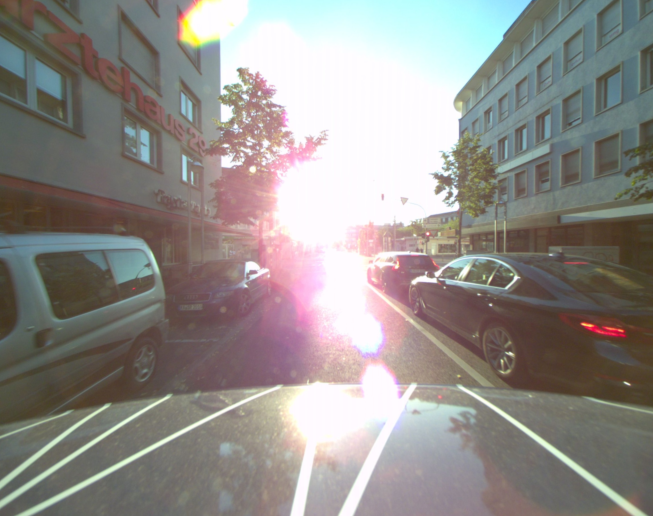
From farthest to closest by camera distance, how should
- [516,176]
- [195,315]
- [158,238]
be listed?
[516,176] > [158,238] > [195,315]

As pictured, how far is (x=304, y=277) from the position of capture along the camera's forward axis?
626 inches

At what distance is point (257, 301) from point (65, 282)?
535cm

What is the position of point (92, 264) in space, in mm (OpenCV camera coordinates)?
(-2289, 61, 2531)

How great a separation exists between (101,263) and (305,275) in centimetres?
1470

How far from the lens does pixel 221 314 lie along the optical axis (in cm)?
548

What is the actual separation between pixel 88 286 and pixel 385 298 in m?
7.65

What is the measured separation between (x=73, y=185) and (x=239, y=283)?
5105mm

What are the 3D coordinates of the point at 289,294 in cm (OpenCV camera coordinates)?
(-147, 142, 1014)

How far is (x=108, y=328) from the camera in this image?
2502 mm

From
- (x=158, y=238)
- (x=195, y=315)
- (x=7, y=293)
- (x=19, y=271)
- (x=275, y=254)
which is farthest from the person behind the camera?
(x=275, y=254)

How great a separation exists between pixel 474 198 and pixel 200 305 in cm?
1656

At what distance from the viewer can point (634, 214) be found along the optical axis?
32.3 ft

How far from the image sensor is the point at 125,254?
3038 mm

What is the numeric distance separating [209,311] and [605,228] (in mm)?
18060

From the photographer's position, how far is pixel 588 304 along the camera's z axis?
266 centimetres

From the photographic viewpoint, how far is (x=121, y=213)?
703 centimetres

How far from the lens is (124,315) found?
9.00 feet

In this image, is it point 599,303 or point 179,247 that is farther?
point 179,247

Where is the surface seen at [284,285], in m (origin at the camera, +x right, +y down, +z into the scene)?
(-1.86, 1.17, 11.38)

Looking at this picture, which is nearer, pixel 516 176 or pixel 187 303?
pixel 187 303

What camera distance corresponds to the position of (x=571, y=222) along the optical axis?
40.7 ft

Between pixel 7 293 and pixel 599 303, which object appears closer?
pixel 7 293
